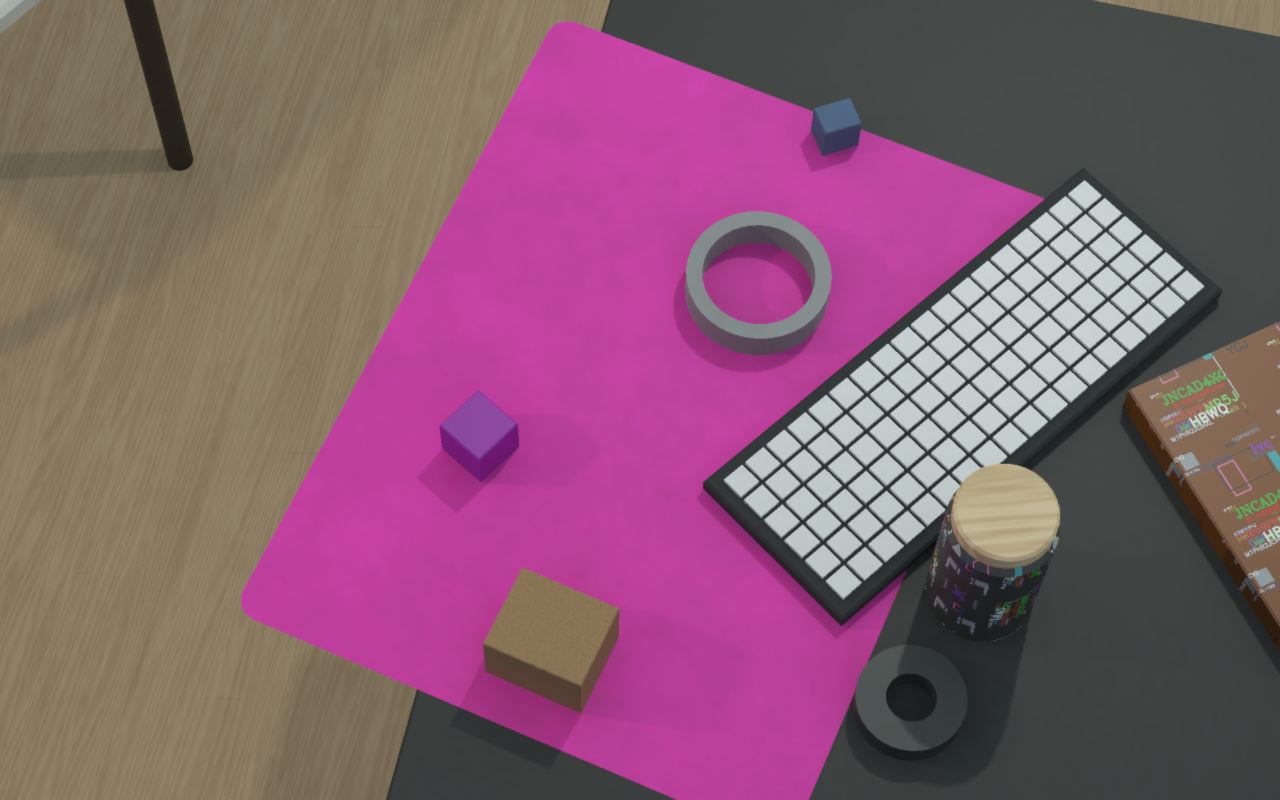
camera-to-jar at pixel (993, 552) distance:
1.60 metres
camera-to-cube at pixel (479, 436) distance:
1.73 metres
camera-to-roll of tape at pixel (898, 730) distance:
1.67 metres
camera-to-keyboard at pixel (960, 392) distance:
1.77 metres
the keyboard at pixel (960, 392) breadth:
0.13 metres
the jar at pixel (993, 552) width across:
0.07 metres
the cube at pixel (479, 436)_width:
0.05 metres
